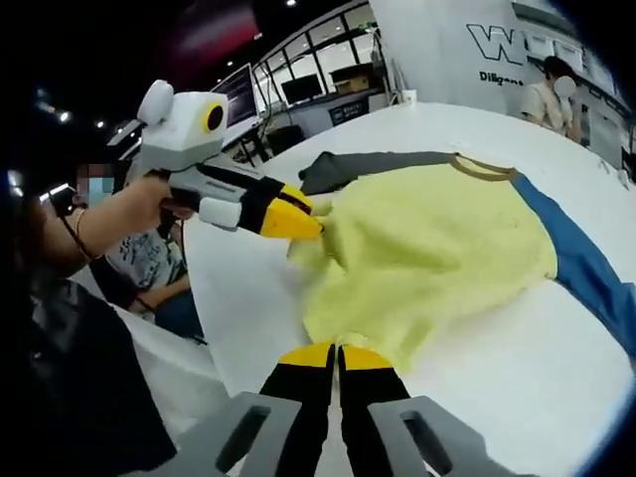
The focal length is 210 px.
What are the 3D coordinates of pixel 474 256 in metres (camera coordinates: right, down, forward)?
(0.150, 0.009, 0.178)

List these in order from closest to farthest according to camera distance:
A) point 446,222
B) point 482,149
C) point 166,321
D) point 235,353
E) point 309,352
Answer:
1. point 309,352
2. point 235,353
3. point 446,222
4. point 482,149
5. point 166,321

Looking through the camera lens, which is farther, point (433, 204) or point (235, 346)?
point (433, 204)

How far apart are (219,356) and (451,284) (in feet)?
0.827

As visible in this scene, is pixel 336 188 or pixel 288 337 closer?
pixel 288 337

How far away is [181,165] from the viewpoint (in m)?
0.126

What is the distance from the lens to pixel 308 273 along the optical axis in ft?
0.790

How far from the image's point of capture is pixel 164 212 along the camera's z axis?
0.164m

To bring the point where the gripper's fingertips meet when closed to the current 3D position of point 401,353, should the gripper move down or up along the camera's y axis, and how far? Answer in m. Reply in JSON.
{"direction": "down", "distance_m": 0.025}

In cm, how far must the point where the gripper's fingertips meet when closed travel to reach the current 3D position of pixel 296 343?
7.6

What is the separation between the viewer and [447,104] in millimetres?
711

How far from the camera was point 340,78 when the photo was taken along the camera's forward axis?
2717 mm

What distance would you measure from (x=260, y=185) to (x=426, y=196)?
0.706 ft

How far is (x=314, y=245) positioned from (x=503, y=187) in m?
0.300

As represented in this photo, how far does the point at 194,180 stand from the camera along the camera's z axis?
13.6 cm

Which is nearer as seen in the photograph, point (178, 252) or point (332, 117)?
point (178, 252)

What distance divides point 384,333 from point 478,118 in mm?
810

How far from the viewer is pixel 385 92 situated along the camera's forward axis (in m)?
1.954

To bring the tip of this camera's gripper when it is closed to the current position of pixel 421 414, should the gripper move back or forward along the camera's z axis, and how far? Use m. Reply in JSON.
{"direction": "back", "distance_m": 0.083}

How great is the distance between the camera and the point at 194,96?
0.350 feet

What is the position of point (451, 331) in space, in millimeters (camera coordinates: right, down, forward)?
(103, 69, 144)

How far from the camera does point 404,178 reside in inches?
12.27

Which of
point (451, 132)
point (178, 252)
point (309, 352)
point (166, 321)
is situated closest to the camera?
point (309, 352)

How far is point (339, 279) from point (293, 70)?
17.338ft

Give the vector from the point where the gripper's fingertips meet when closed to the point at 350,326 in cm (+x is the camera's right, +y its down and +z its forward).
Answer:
(0.7, 0.9, 3.5)

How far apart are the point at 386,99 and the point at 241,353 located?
2.756 m

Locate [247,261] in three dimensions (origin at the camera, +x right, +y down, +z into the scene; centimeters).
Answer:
(-11.7, 2.0, 29.0)
